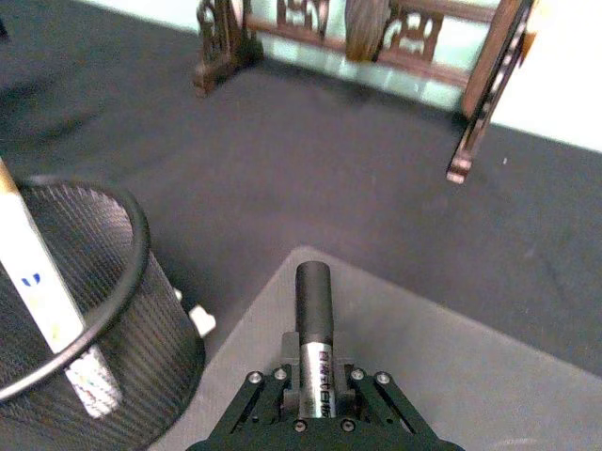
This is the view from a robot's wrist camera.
range to pixel [594, 167]: 0.292 metres
range to the black cylindrical marker seen at [314, 310]: 0.164 metres
range to pixel [507, 163]: 0.297 metres
range to pixel [99, 351]: 0.115 metres
range to pixel [225, 122]: 0.332 metres
